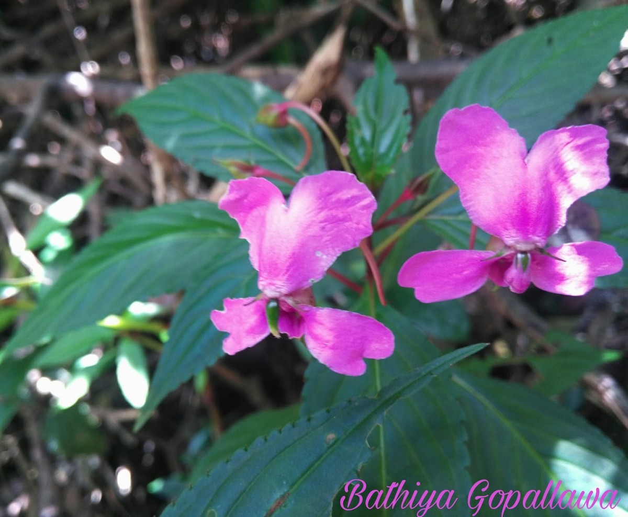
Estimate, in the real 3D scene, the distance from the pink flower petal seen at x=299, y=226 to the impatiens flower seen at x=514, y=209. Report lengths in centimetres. My estimate is 4.1 centimetres.
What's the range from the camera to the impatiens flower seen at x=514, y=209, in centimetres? Somewhere near 12.1 centimetres.
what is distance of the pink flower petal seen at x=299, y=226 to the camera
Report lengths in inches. The camera is 4.8 inches from the pink flower petal seen at x=299, y=226.
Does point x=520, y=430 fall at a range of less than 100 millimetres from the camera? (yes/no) no
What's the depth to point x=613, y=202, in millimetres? Its depth is about 164 millimetres.
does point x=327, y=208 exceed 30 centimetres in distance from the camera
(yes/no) no
